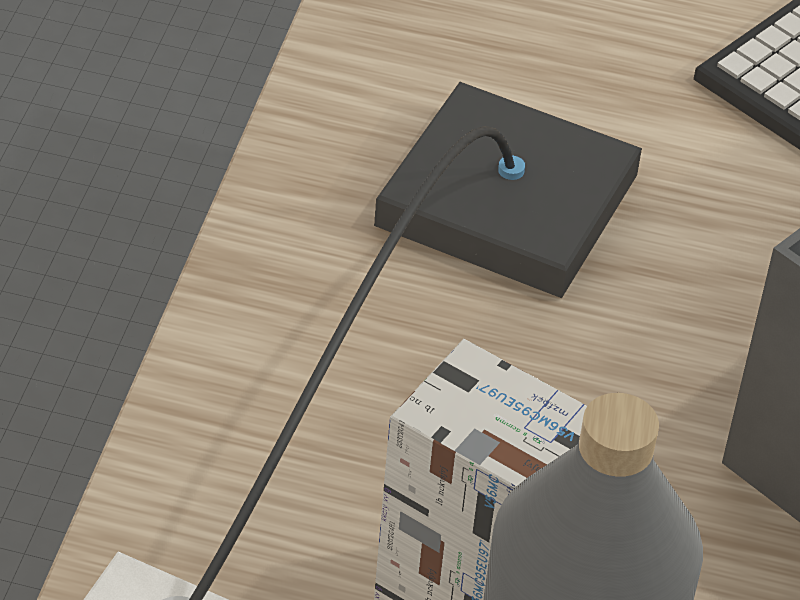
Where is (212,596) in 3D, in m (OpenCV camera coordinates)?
(-0.091, 0.144, 1.233)

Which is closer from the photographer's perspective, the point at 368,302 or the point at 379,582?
the point at 379,582

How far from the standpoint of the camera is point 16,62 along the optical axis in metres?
2.632

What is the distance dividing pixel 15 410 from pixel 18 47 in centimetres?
49.8

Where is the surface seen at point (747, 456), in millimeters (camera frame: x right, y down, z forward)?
(188, 85, 1373)

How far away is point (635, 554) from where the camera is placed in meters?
1.018

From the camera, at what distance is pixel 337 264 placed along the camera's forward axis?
1479 millimetres

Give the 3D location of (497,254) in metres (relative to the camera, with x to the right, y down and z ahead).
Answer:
(0.056, -0.026, 1.468)

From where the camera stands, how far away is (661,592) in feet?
3.378

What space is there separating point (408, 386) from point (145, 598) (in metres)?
0.247

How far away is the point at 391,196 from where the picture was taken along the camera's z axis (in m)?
1.482

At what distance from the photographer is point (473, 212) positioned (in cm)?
147.7

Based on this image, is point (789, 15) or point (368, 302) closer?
point (368, 302)

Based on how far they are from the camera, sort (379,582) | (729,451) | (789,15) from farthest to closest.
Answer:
(789,15) → (729,451) → (379,582)

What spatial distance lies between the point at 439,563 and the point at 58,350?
1.170 metres

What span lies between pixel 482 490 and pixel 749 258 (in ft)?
1.226

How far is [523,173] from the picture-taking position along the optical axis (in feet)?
4.922

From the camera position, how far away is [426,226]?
4.854ft

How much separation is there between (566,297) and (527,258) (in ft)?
0.114

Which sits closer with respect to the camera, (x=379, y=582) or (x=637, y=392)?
(x=379, y=582)

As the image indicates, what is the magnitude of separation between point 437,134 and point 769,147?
0.212 metres

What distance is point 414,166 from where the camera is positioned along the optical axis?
4.923 feet

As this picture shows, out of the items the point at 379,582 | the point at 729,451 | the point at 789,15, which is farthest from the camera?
the point at 789,15
